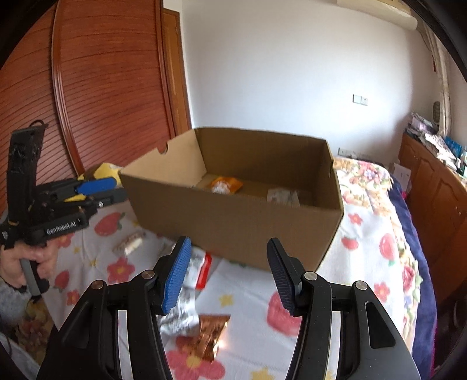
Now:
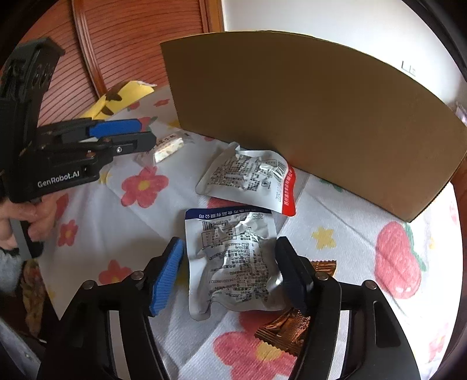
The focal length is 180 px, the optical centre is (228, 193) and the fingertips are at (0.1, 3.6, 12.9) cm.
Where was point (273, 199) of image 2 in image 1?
[190, 280]
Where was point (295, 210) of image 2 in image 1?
[207, 285]
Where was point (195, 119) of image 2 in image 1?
[150, 219]
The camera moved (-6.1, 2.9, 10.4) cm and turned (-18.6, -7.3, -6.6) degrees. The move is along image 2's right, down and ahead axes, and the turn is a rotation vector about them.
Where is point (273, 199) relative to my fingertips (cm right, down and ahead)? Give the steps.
Match in image 1: (190, 280)
Lens distortion: too large to triangulate
Depth by eye ≈ 13.0 cm
Right of the camera = (x − centre x) × depth ÷ focal length = (273 − 228) × 13.0 ÷ 180 = 3.2 cm
Down from the camera = (y − centre y) × depth ÷ focal length = (199 − 193) × 13.0 ÷ 180 = 0.4 cm
Offset = (right, down, depth) − fingertips = (3.2, 0.4, 13.0) − (0.1, 3.6, 12.9) = (3.1, -3.2, 0.1) cm
Would closing now pinch that exact spot? no
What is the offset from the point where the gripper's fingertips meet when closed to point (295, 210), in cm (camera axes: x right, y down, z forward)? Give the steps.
Match in image 1: (207, 285)
Lens distortion: too large to triangulate
Depth by eye ≈ 13.3 cm
Right of the camera ≈ 5.2 cm
Down from the camera ≈ 1.3 cm
Offset = (right, down, depth) − fingertips = (5.2, 1.3, 13.3) − (0.1, 3.6, 12.9) = (5.1, -2.3, 0.4) cm
Would closing now pinch that exact spot? no
